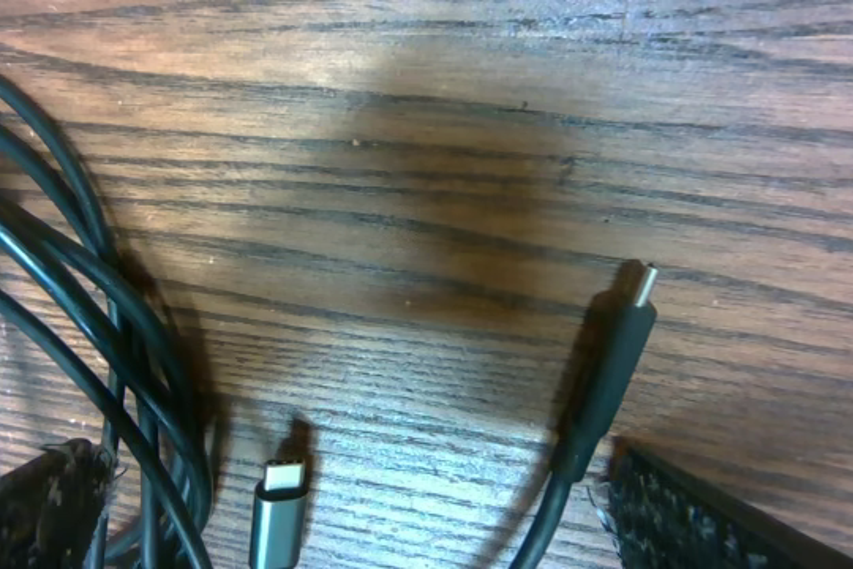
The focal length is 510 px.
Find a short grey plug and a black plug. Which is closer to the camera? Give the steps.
Short grey plug: at (278, 519), depth ≈ 11.1 cm
Black plug: at (627, 342), depth ≈ 9.0 cm
Comparison: 9.0 < 11.1
Answer: black plug
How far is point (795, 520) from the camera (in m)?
0.09
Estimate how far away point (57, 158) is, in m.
0.11
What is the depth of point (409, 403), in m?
0.10
